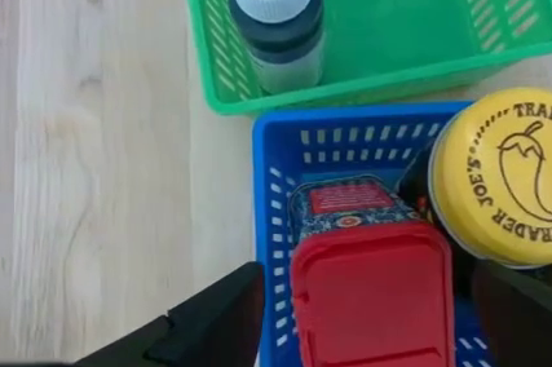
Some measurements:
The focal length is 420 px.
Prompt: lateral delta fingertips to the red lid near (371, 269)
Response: 0.2 cm to the right, approximately.

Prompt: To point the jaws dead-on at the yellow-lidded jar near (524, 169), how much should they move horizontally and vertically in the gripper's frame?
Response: I'd say 4.1 cm to the right and 2.6 cm up.

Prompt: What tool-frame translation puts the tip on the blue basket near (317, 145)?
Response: 1.5 cm to the left, 1.5 cm up and 8.7 cm forward in the gripper frame.

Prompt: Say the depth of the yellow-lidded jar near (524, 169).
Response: I'd say 10.9 cm.

